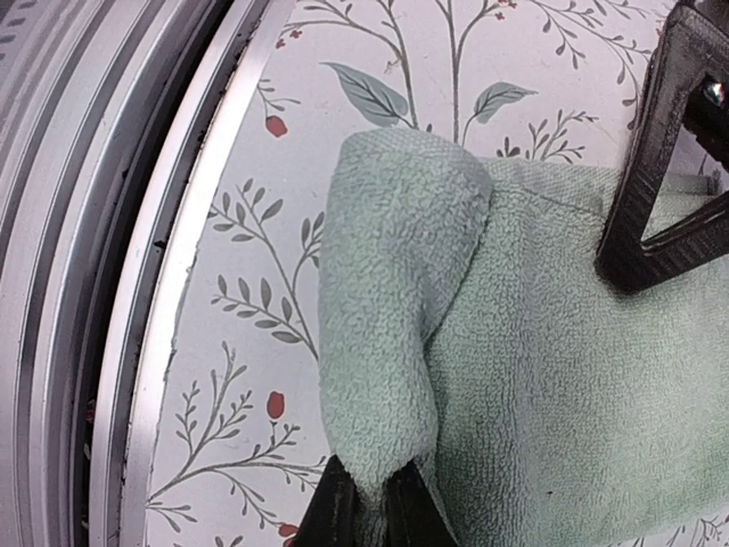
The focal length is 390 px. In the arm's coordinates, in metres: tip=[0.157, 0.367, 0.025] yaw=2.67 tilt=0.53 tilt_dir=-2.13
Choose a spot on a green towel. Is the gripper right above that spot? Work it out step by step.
Green towel: pixel (555, 405)
Spot straight below the gripper: (371, 469)
Gap right in the picture: about 0.056 m
Gap up in the picture: about 0.011 m
Picture right, in the arm's axes = (cos(yaw), sin(yaw)) = (cos(2.67), sin(2.67)) = (-0.891, 0.454)
Picture up, in the arm's axes = (-sin(yaw), cos(yaw)) = (-0.454, -0.891)
Move = gap right * picture right + gap up * picture up = 0.056 * (-0.891, 0.454) + 0.011 * (-0.454, -0.891) = (-0.055, 0.016) m
New position = tip + move = (0.157, 0.367) + (-0.055, 0.016) = (0.102, 0.383) m
Distance to move = sqrt((-0.055)^2 + 0.016^2) = 0.057 m
Lined up (within 0.02 m)? 0.057 >= 0.02, so no
